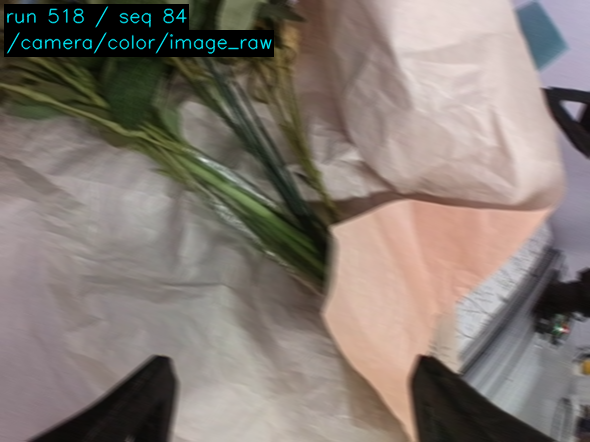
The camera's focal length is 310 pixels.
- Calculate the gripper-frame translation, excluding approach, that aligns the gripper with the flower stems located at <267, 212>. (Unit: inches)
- left: 0.7 in, up: 0.1 in
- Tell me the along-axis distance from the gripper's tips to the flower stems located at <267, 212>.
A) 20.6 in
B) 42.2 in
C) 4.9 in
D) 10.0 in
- C) 4.9 in
